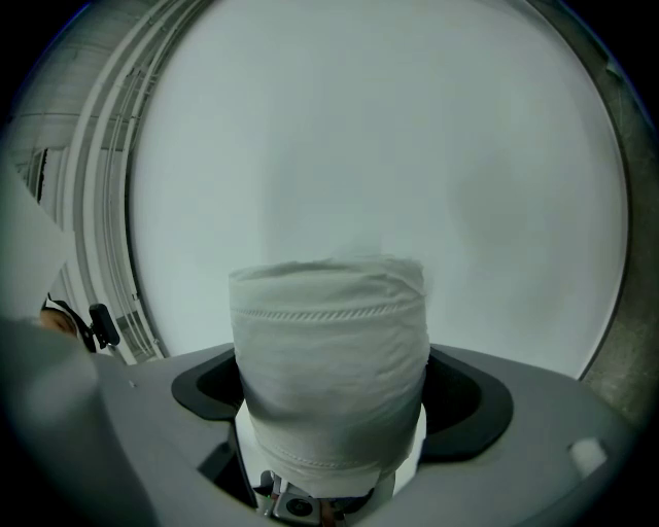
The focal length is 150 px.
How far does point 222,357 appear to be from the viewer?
61mm

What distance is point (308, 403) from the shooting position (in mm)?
56
